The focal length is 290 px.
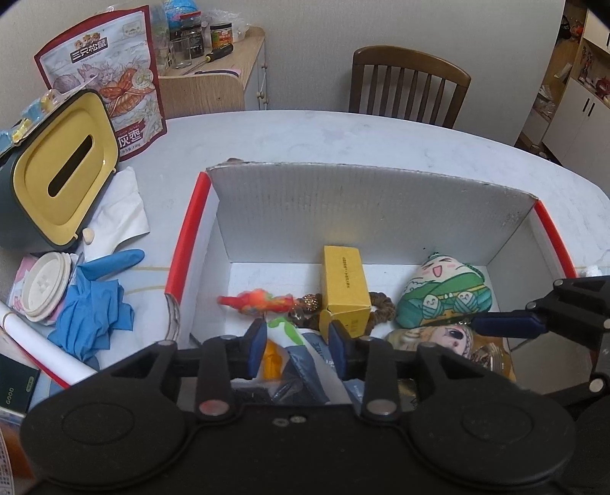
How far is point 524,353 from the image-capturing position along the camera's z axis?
0.622ft

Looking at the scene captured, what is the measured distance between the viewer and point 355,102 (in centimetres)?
87.5

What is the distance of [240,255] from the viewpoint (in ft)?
0.817

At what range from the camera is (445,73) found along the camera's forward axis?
744 mm

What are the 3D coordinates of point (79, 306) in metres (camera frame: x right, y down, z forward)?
(-0.191, 0.040, 0.191)

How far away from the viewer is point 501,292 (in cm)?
23.6

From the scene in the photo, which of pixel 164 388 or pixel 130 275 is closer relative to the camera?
pixel 164 388

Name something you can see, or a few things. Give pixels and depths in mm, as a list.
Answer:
- red-orange toy (257, 300): 204 mm
- box (343, 198): 198 mm

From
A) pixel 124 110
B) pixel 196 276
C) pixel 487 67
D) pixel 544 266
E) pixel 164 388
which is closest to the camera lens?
pixel 164 388

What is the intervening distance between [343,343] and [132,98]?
409 millimetres

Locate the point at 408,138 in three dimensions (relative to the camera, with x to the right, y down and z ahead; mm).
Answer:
(174, -195, 401)

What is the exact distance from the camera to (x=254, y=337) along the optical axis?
12.1 cm

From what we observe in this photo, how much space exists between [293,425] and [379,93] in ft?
3.567

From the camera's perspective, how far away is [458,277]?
0.197 metres

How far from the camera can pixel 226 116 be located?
41.8 cm

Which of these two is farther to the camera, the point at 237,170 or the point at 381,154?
the point at 381,154

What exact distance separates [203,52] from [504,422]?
0.876 metres

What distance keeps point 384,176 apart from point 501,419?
167 millimetres
